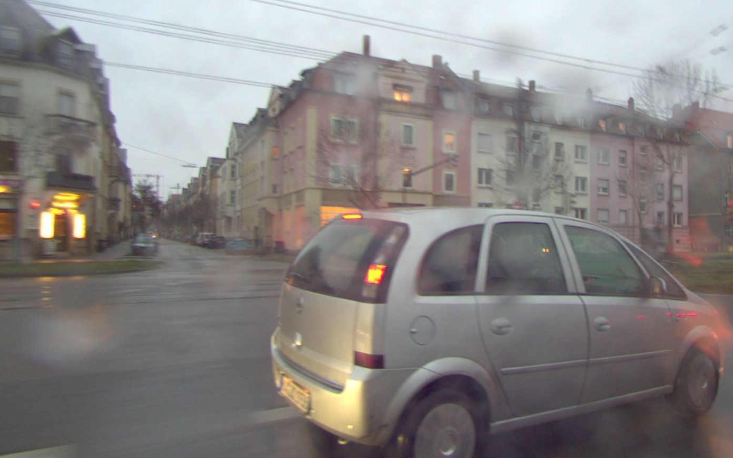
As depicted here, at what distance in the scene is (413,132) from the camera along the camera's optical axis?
43322mm

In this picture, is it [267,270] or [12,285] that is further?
[12,285]

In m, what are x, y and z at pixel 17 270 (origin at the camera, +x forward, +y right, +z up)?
(23.90, -15.04, -1.72)

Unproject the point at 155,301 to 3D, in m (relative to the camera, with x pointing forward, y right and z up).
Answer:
(9.45, -3.67, -1.21)

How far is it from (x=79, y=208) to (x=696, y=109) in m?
38.5

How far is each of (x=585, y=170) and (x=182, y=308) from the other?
167ft

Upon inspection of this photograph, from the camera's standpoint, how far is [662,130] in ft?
89.9

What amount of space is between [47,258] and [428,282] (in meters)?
29.8

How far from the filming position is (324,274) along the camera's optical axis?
8.83 ft

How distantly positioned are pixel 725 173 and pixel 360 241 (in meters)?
18.4

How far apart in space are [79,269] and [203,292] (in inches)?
693

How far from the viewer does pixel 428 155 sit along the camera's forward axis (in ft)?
143

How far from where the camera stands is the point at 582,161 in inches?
2048

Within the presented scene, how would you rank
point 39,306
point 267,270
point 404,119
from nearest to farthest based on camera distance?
point 267,270, point 39,306, point 404,119

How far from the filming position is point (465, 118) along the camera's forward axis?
152 feet

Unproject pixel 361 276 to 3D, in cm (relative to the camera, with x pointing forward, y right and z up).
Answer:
(271, -2, -24)

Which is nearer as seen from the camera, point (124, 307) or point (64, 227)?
point (124, 307)

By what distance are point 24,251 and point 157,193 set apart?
36.7 m

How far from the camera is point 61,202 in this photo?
35658mm

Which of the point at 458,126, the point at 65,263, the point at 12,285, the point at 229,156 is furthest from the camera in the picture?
the point at 229,156

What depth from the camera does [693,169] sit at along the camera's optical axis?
63173 millimetres

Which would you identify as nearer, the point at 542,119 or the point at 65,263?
the point at 65,263

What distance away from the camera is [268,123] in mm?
49909
